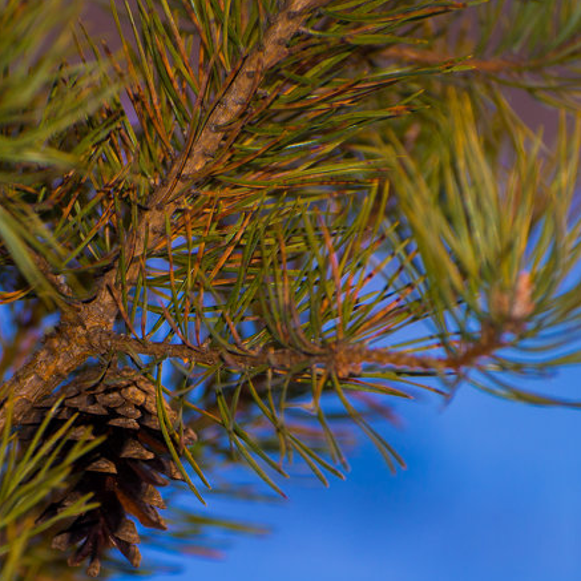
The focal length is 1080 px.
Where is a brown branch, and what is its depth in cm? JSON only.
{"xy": [314, 356], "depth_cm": 22.6}
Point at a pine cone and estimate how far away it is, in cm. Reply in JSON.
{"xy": [112, 464], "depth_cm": 25.4}
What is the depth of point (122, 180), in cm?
24.8
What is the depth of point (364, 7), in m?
0.242
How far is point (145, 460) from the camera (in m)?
0.259
